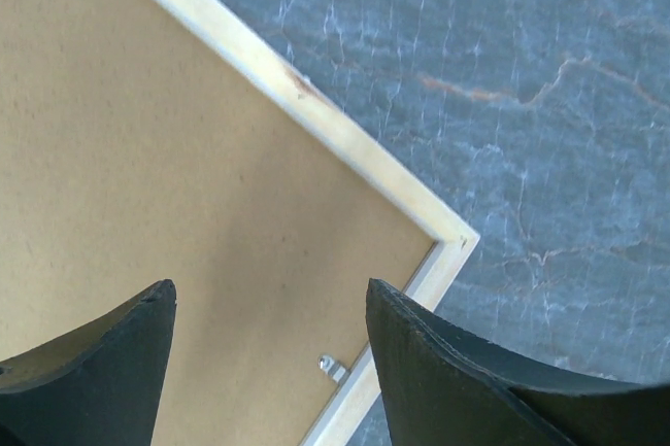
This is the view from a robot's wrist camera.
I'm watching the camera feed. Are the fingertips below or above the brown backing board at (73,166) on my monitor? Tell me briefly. In the photo, the fingertips are below the brown backing board at (73,166).
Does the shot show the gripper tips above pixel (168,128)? No.
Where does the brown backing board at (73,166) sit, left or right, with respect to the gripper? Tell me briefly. Left for the brown backing board at (73,166).
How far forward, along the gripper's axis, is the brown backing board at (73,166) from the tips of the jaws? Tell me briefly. 6.9 centimeters or so.
